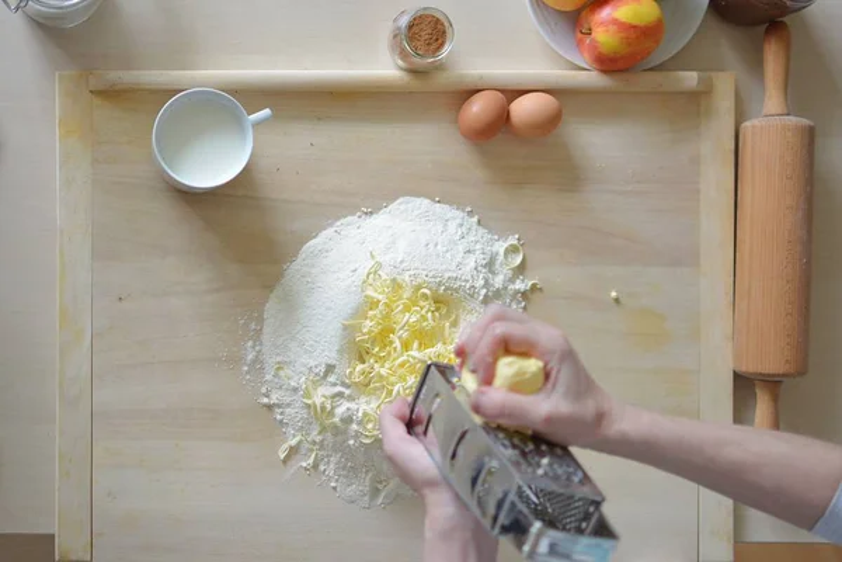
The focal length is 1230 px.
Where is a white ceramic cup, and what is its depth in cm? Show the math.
Position in the image: (204, 139)
Opposite edges: (159, 166), (270, 110)
Span in pixels = √((270 - 159)² + (166 - 110)²) = 124 px
Actual span ≈ 11.6 cm
Depth = focal length · actual span / span in pixels = 1230 · 11.6 / 124 = 115.1 cm
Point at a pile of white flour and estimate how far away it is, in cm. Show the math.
Position in the image: (340, 301)
Opposite edges: (286, 461), (441, 205)
Span in pixels = √((441 - 286)² + (461 - 205)²) = 299 px
Actual span ≈ 28.8 cm
Depth = focal length · actual span / span in pixels = 1230 · 28.8 / 299 = 118.5 cm
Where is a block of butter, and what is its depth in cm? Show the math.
Position in the image: (505, 380)
Opposite edges: (456, 394), (543, 368)
Span in pixels = √((543 - 456)² + (394 - 368)²) = 91 px
Actual span ≈ 7.3 cm
Depth = focal length · actual span / span in pixels = 1230 · 7.3 / 91 = 98.7 cm
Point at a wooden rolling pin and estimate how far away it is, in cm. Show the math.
Position in the image: (773, 238)
Opposite edges: (768, 426), (779, 21)
Span in pixels = √((779 - 768)² + (426 - 21)²) = 405 px
Actual span ≈ 39.1 cm
Depth = focal length · actual span / span in pixels = 1230 · 39.1 / 405 = 118.7 cm
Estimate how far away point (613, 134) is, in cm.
122.0
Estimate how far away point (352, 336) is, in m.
1.174
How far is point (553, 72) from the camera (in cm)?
119.8
